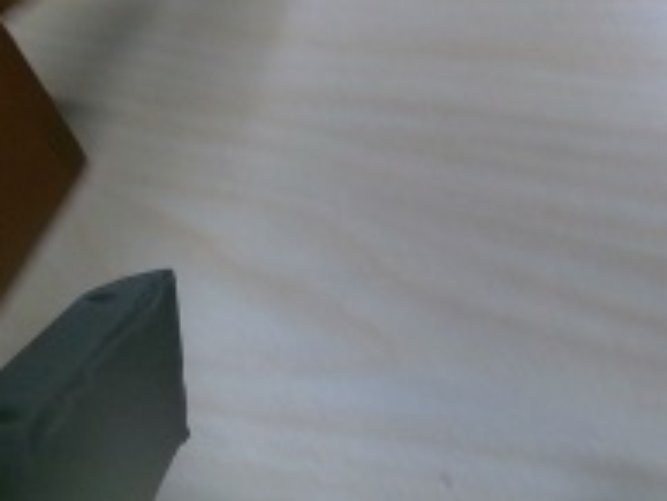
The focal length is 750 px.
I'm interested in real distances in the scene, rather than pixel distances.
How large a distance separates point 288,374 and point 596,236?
67 millimetres

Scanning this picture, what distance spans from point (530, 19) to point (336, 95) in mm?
52

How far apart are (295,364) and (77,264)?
0.177ft

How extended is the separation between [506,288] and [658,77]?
0.218ft

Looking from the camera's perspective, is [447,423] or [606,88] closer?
[447,423]

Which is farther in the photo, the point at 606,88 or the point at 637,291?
the point at 606,88

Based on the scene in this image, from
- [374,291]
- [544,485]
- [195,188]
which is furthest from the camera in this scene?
[195,188]

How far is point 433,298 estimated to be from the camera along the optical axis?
5.76 inches

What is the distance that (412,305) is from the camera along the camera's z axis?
0.15 m

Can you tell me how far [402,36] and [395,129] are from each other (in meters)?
0.03

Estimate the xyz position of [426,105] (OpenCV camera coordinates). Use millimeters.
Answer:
(22, -33, 172)

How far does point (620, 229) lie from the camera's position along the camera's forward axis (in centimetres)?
14.8

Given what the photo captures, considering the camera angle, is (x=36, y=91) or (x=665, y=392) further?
(x=36, y=91)

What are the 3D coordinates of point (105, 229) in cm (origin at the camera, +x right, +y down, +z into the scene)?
(-4.9, -0.4, 16.7)

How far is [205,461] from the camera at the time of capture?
13.5 centimetres

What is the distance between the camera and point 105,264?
0.16 m

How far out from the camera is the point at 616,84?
168 millimetres

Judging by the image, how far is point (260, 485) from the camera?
132 millimetres

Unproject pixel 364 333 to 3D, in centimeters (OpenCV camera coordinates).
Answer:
(0.6, 1.6, 14.5)

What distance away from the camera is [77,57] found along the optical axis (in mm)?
196

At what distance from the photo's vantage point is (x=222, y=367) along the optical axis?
14.5cm

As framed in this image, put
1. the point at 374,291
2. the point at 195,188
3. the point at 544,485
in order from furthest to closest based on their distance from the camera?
1. the point at 195,188
2. the point at 374,291
3. the point at 544,485

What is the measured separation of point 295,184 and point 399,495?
7.1 cm
